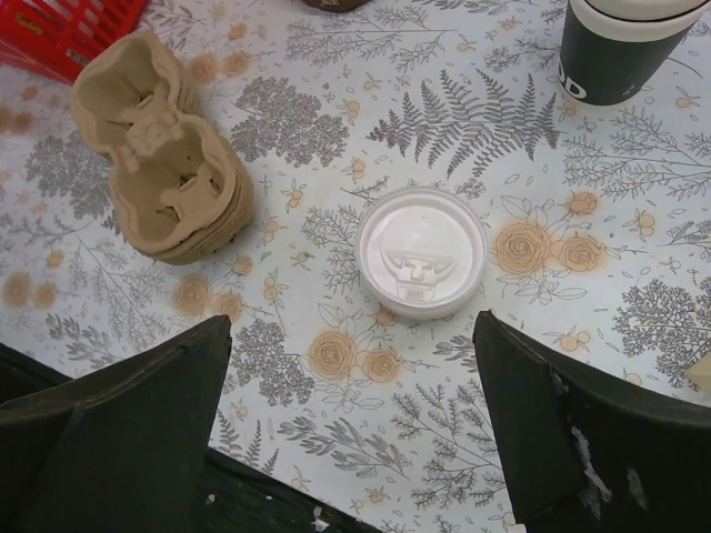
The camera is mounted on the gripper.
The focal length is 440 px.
What depth would a depth sensor at the camera report for the takeout coffee at pixel (421, 267) (inches)? 12.2 in
What depth would a depth sensor at the camera report for the point at (289, 212) (inches)? 15.4 in
What depth would a depth sensor at the camera report for the point at (414, 464) (inches)? 12.8 in
